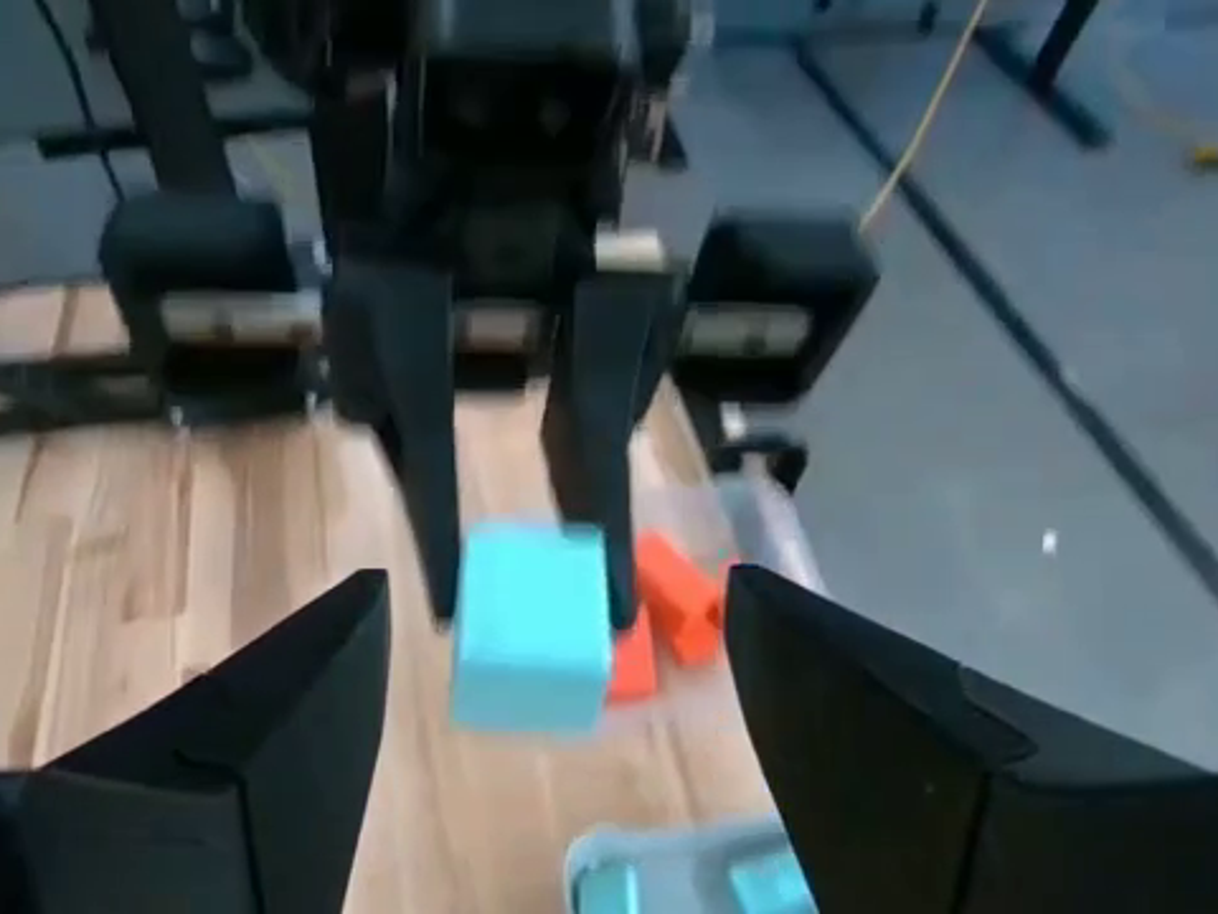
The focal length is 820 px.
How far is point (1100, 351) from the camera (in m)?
2.135
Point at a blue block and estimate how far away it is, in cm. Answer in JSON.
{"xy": [534, 592], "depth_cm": 15.9}
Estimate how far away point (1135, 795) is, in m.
0.046
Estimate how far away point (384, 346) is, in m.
0.196
